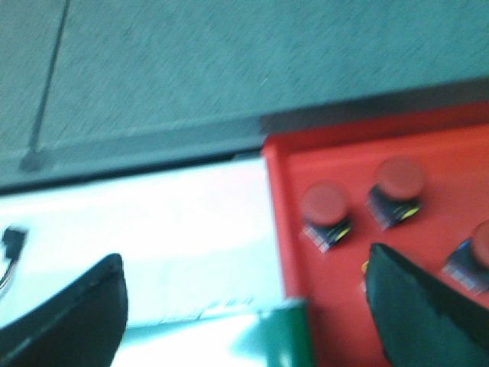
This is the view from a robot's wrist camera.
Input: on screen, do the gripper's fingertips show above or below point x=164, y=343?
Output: Above
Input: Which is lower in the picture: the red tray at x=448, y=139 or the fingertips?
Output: The fingertips
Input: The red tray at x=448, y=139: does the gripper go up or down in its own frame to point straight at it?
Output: Down
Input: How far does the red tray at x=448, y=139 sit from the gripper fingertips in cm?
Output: 34.9 cm
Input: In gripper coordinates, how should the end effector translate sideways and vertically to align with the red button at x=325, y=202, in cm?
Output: Right: 6.2 cm, down: 5.6 cm
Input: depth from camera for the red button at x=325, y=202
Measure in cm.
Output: 30.1 cm
